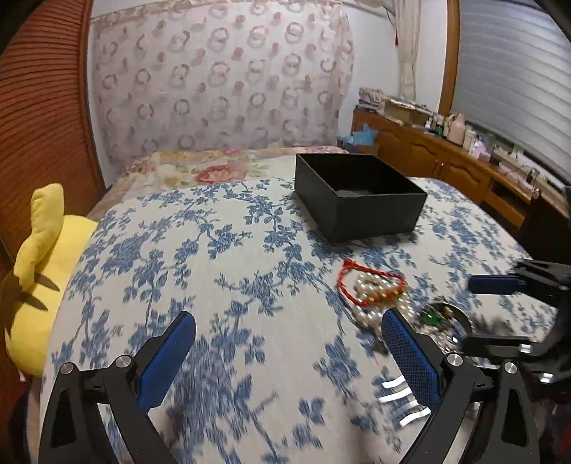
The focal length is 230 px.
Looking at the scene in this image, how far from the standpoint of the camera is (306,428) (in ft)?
0.335

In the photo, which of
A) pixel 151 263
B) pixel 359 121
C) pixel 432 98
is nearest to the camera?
pixel 151 263

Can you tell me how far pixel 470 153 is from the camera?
1095 mm

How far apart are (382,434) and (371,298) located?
107mm

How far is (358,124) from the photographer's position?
2.047 meters

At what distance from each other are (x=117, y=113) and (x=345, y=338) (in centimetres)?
224.2

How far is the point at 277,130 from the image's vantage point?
200.3cm

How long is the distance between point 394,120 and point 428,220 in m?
1.725

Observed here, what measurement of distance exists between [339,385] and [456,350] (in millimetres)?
110

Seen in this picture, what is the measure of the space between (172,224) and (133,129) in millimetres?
1968

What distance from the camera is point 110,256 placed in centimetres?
20.9

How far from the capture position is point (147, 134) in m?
1.635

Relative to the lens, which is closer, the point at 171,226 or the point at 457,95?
the point at 171,226

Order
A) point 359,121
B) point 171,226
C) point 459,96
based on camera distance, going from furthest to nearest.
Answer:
point 359,121 > point 459,96 > point 171,226

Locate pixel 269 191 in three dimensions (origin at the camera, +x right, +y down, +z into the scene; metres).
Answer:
(-0.024, -0.059, 0.334)

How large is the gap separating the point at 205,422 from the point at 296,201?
0.895ft

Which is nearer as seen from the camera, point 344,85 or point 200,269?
point 200,269

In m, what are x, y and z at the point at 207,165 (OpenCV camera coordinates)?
(-0.417, -0.358, 1.162)

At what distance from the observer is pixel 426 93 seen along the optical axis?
1559 millimetres

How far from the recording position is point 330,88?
1.847 m

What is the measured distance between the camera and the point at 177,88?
150.3cm

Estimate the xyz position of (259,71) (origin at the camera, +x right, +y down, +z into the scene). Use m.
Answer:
(-0.226, -1.377, 1.639)

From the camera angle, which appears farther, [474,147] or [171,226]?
[474,147]
